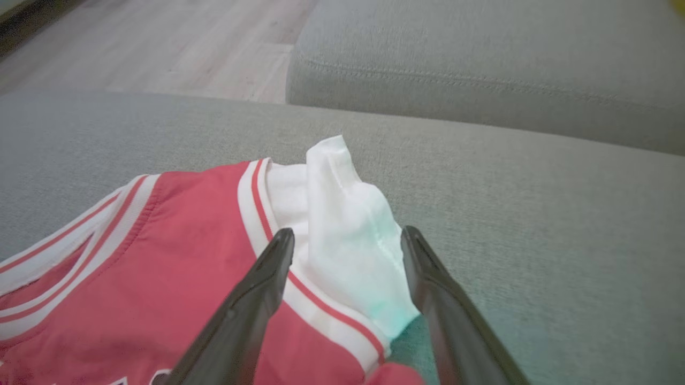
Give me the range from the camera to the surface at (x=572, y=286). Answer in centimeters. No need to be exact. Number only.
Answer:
15
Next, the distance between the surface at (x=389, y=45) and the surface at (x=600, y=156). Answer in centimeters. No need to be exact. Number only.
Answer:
26
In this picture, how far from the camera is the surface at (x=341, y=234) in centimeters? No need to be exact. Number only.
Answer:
15
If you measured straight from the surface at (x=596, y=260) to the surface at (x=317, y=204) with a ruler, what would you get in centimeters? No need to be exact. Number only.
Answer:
17
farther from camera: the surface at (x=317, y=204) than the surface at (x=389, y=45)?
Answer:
no
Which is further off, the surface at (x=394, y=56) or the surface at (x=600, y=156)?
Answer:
surface at (x=394, y=56)
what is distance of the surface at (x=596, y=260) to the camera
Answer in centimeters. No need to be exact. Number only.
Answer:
16
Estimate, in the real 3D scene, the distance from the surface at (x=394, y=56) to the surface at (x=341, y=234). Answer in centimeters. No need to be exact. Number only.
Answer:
29
